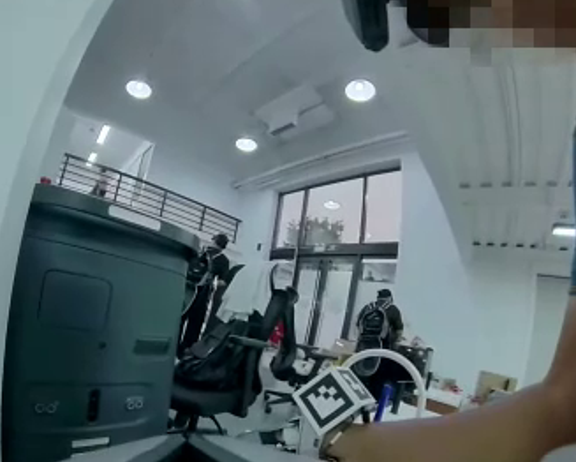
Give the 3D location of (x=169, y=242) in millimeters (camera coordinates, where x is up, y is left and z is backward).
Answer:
(-19, 286, -618)

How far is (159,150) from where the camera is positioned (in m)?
6.06

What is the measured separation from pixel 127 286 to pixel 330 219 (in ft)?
19.72

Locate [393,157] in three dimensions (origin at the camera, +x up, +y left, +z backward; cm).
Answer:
(145.7, -208.1, -557.6)

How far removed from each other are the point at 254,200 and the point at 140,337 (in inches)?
285.49

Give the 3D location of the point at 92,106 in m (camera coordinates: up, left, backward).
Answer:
(3.103, 3.987, -4.901)

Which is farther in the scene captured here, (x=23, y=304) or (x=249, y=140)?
(x=249, y=140)

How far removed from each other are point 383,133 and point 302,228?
2704 mm

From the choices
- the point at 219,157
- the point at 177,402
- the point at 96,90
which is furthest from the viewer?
the point at 219,157

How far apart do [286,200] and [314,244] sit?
5.149ft

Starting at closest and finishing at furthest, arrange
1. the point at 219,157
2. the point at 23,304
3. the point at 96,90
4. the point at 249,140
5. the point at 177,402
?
the point at 23,304
the point at 177,402
the point at 96,90
the point at 249,140
the point at 219,157

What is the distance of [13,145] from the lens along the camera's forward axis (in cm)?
18.5

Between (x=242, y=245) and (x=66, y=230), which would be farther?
(x=242, y=245)

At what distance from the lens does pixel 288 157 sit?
684.3 centimetres

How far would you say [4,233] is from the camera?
0.18 metres

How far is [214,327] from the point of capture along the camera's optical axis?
145.7 cm

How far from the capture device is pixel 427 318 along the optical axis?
4.33 metres

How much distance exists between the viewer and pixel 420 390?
0.48 metres

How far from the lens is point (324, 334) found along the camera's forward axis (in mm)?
5588

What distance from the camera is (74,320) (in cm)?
41.6

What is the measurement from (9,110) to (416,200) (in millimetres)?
5571

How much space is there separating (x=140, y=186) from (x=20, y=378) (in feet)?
20.41

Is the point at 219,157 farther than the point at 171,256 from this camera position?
Yes
